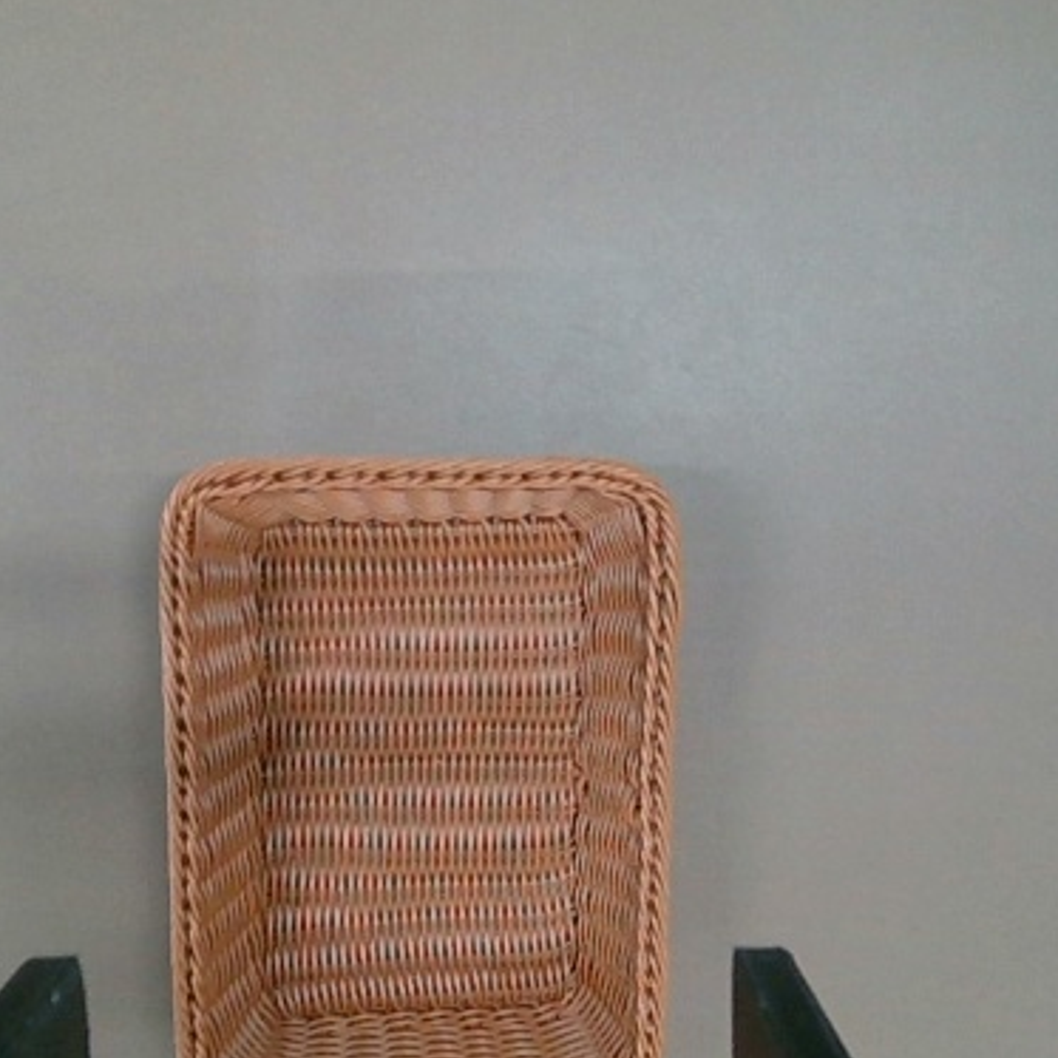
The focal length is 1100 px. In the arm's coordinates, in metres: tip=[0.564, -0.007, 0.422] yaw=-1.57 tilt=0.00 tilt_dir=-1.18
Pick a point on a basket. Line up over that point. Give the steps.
Basket: pixel (415, 653)
Spot straight below the gripper: (451, 595)
Error right in the picture: about -0.020 m
Error up in the picture: about -0.030 m
Picture right, in the arm's axes = (cos(yaw), sin(yaw)) = (cos(-1.57), sin(-1.57)) = (0.001, -1.000)
Picture up, in the arm's axes = (-sin(yaw), cos(yaw)) = (1.000, 0.001)
Move = error right * picture right + error up * picture up = -0.020 * (0.001, -1.000) + (-0.030) * (1.000, 0.001) = (-0.030, 0.020) m
Target = tip + move = (0.564, -0.007) + (-0.030, 0.020) = (0.534, 0.013) m
Length of the move = sqrt((-0.030)^2 + 0.020^2) = 0.036 m
Lined up to begin with (within 0.02 m)? 0.036 >= 0.02, so no
